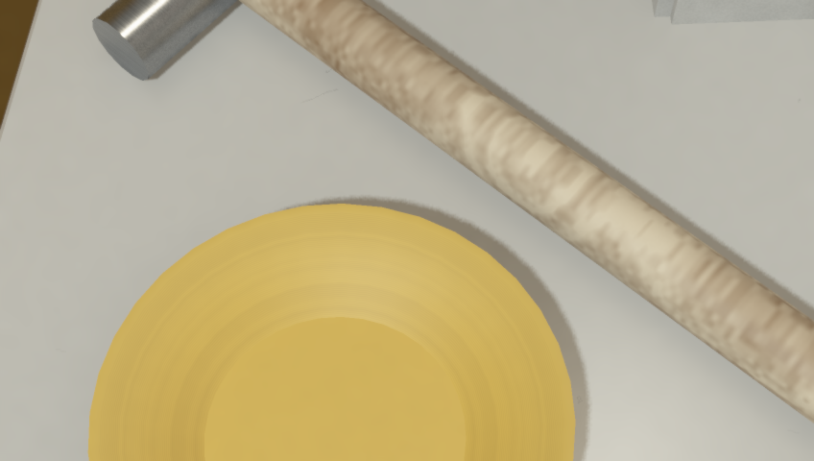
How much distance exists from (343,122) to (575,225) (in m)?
0.092

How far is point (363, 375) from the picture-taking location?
17.33 inches

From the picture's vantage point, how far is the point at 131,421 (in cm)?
42.2

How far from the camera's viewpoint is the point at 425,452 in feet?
1.405

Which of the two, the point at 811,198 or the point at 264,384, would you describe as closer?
the point at 264,384

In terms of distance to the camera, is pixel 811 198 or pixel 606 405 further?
pixel 811 198

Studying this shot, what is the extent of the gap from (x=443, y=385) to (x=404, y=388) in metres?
0.012

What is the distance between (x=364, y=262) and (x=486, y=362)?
0.050 m

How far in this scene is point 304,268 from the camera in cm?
44.8

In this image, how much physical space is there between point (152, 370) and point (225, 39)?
13.2 cm

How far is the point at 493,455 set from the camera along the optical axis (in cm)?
42.2

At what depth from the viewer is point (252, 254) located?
446 mm

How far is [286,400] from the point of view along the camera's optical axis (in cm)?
43.7

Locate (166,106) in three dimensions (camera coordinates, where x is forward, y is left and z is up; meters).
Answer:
(0.492, 0.083, 0.043)

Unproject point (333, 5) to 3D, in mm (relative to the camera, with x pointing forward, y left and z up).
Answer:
(479, 25, 75)

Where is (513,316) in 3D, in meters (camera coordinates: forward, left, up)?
(0.433, -0.032, -0.026)

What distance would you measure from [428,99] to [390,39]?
1.01 inches

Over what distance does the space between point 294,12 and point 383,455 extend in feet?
0.507

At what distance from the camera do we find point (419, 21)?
0.507 meters

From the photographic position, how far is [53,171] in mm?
480
